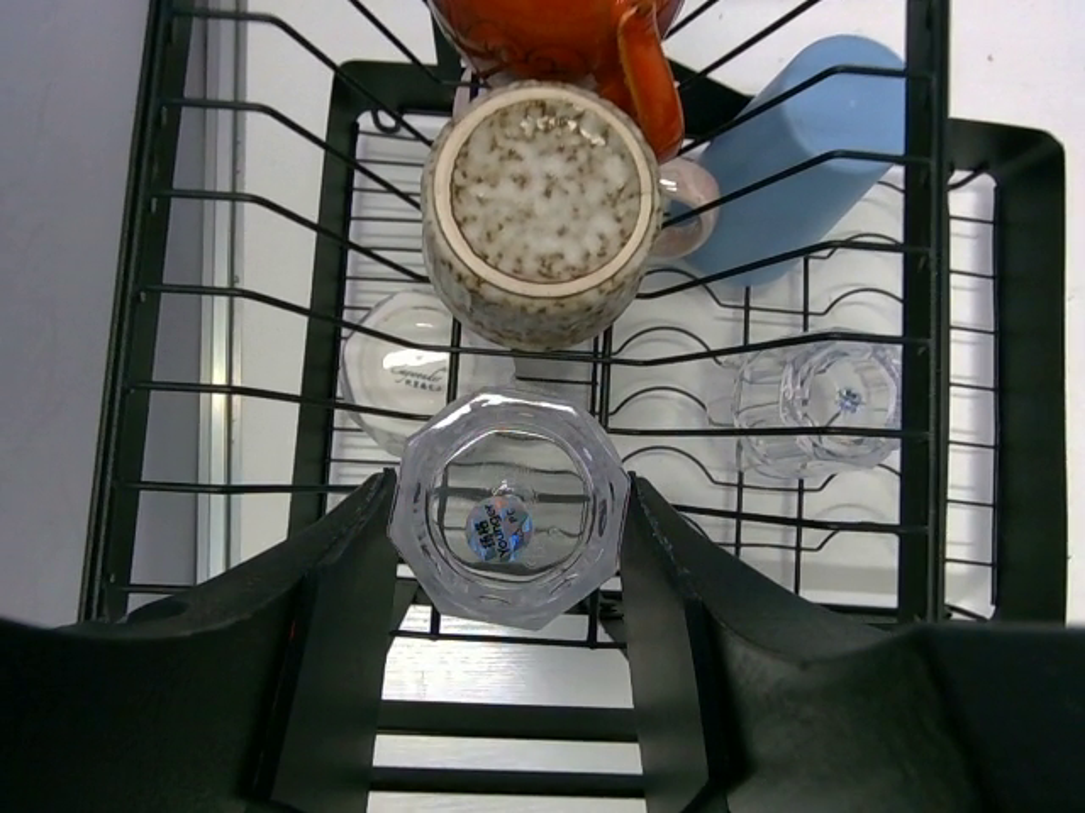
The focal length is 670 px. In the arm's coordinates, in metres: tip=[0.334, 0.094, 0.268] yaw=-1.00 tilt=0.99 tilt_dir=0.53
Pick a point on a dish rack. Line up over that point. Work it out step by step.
Dish rack: at (943, 263)
Spot straight below the gripper: (513, 489)
Gap right in the picture: about 0.109 m
Gap up in the picture: about 0.059 m
Picture right, in the arm's axes = (cos(yaw), sin(yaw)) = (cos(-1.00), sin(-1.00)) = (0.540, -0.841)
Picture up, in the arm's axes = (-sin(yaw), cos(yaw)) = (0.841, 0.540)
Move = gap right * picture right + gap up * picture up = 0.109 * (0.540, -0.841) + 0.059 * (0.841, 0.540) = (0.108, -0.060) m
Target = tip + move = (0.334, 0.094) + (0.108, -0.060) = (0.442, 0.034) m
Distance to move = sqrt(0.108^2 + (-0.060)^2) = 0.124 m
Lined up already (within 0.02 m)? 0.124 >= 0.02, so no
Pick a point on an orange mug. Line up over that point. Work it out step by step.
Orange mug: at (600, 46)
Spot straight below the gripper: (513, 489)
Gap right in the picture: about 0.022 m
Gap up in the picture: about 0.120 m
Picture right, in the arm's axes = (cos(yaw), sin(yaw)) = (cos(-1.00), sin(-1.00)) = (0.540, -0.841)
Picture up, in the arm's axes = (-sin(yaw), cos(yaw)) = (0.841, 0.540)
Move = gap right * picture right + gap up * picture up = 0.022 * (0.540, -0.841) + 0.120 * (0.841, 0.540) = (0.113, 0.046) m
Target = tip + move = (0.334, 0.094) + (0.113, 0.046) = (0.447, 0.140) m
Distance to move = sqrt(0.113^2 + 0.046^2) = 0.122 m
Lined up already (within 0.02 m)? 0.122 >= 0.02, so no
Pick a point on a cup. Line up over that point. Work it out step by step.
Cup: at (545, 187)
Spot straight below the gripper: (513, 489)
Gap right in the picture: about 0.008 m
Gap up in the picture: about 0.081 m
Picture right, in the arm's axes = (cos(yaw), sin(yaw)) = (cos(-1.00), sin(-1.00)) = (0.540, -0.841)
Picture up, in the arm's axes = (-sin(yaw), cos(yaw)) = (0.841, 0.540)
Move = gap right * picture right + gap up * picture up = 0.008 * (0.540, -0.841) + 0.081 * (0.841, 0.540) = (0.072, 0.037) m
Target = tip + move = (0.334, 0.094) + (0.072, 0.037) = (0.406, 0.131) m
Distance to move = sqrt(0.072^2 + 0.037^2) = 0.081 m
Lined up already (within 0.02 m)? 0.081 >= 0.02, so no
